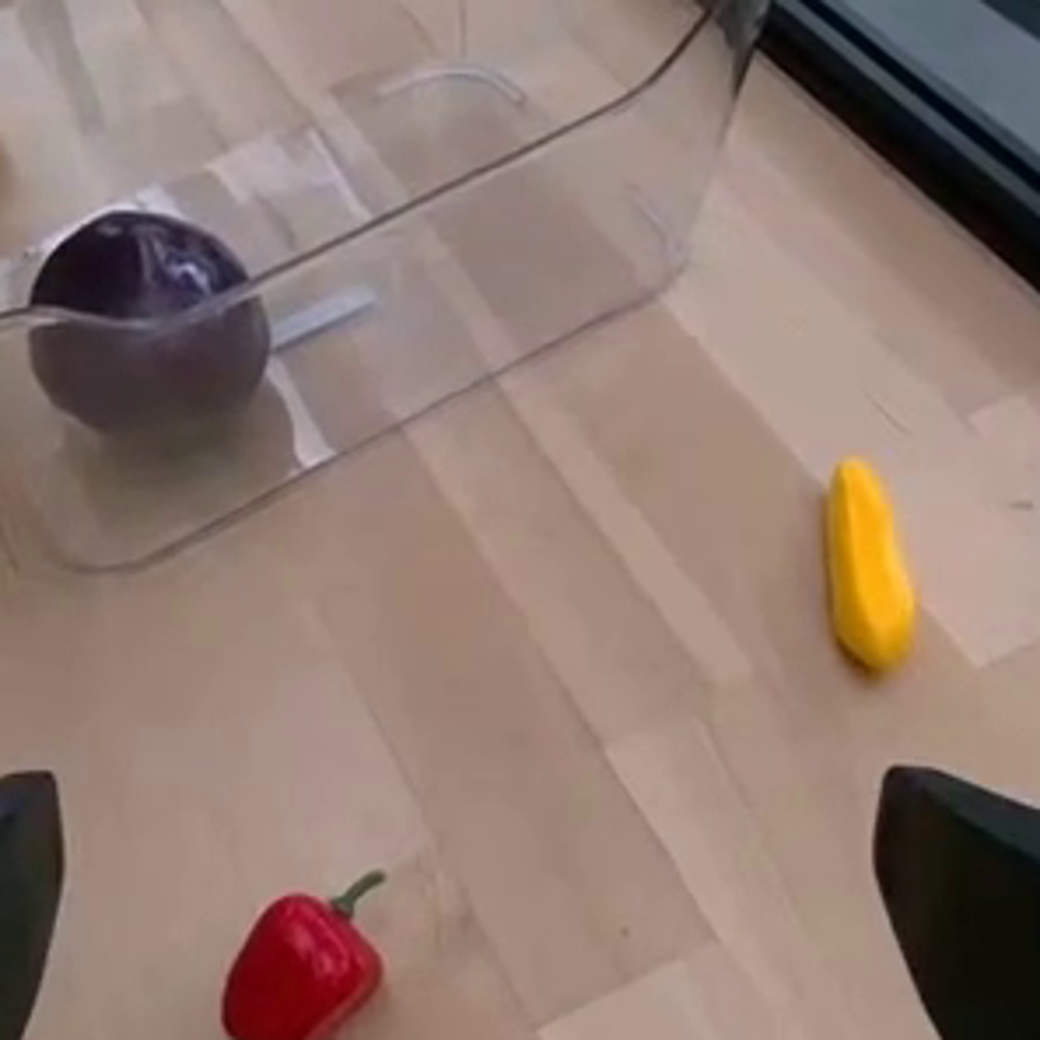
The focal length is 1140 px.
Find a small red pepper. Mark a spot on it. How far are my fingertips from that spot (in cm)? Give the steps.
Where the fingertips would meet: pixel (465, 828), depth ≈ 10.9 cm
Small red pepper: pixel (302, 975), depth ≈ 24.3 cm
Ahead = object depth − fingertip depth = 24.3 − 10.9 = 13.4 cm
Right of the fingertips ≈ -2.2 cm
Down from the fingertips ≈ 5.4 cm
Total distance = √(ahead² + right² + down²) = √(13.4² + (-2.2)² + 5.4²) = 14.6 cm
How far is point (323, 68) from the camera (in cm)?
44.8
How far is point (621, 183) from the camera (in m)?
0.320
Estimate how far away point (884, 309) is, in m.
0.354
